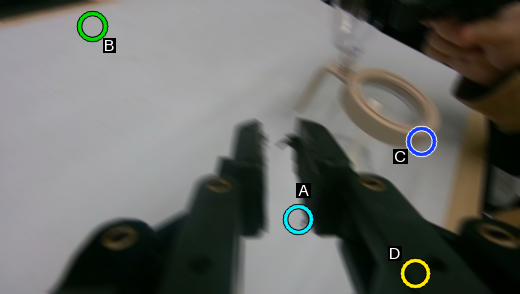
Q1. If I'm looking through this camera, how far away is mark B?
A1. 0.331 metres

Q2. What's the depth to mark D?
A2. 0.047 metres

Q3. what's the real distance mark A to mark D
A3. 0.194 metres

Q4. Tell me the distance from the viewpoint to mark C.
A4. 0.207 metres

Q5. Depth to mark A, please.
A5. 0.236 metres

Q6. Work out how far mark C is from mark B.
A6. 0.387 metres

